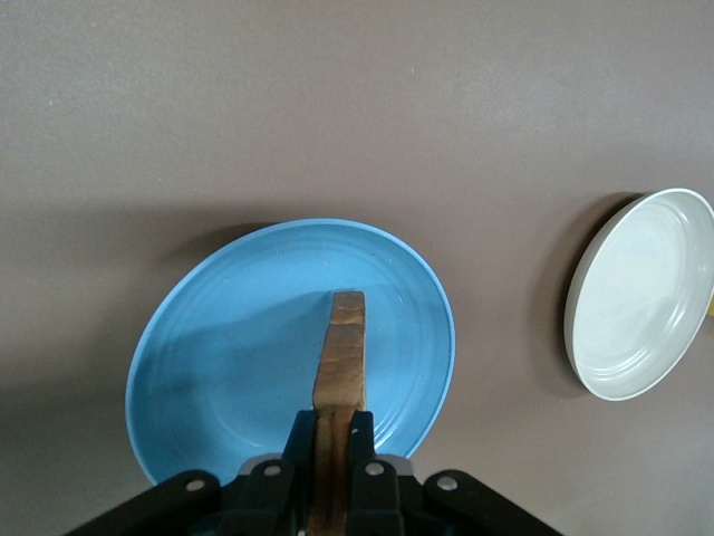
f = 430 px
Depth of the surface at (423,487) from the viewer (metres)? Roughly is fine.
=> 0.11
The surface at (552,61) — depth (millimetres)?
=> 303
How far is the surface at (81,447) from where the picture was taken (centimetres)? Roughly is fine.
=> 23
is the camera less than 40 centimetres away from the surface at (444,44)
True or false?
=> true
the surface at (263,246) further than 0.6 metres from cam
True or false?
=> false
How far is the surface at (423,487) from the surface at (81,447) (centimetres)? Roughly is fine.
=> 21
